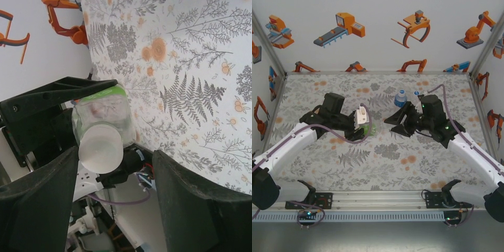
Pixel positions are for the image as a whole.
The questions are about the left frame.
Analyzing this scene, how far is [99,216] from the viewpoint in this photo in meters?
1.39

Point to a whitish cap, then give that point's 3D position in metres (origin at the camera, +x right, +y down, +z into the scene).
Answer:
(101, 148), at (-0.017, 0.016, 0.146)

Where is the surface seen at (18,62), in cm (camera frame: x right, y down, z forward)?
(-35.5, -21.1, 66.3)

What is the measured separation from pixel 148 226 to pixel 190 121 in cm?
49.6

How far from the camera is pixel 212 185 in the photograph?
0.08m

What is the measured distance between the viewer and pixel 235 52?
0.29m

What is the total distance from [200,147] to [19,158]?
315mm

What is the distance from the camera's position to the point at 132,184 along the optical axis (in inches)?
29.63

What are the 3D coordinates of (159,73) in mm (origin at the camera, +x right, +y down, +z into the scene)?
(70, -110, 437)

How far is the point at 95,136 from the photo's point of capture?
0.15m

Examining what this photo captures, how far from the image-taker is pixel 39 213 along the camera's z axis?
0.07m

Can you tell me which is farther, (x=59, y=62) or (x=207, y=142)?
(x=59, y=62)

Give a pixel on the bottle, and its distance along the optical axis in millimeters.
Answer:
[104, 113], 189 millimeters

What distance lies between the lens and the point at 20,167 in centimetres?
22.5

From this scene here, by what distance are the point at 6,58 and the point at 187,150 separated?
0.61 meters

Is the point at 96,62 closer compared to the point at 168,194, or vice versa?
the point at 168,194

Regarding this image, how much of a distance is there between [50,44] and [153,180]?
0.57 metres

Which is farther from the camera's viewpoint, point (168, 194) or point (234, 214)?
point (168, 194)

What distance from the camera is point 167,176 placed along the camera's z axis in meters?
0.10
